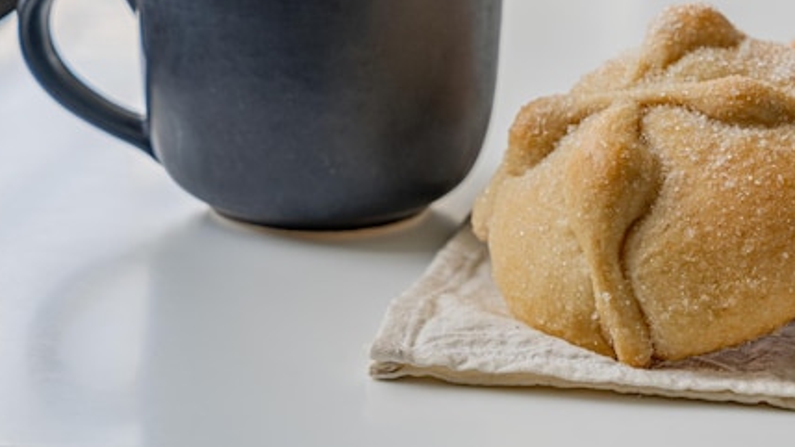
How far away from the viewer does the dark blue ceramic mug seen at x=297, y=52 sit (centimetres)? 63.5 centimetres.
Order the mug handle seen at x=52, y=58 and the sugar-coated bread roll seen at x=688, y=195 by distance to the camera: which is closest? The sugar-coated bread roll.
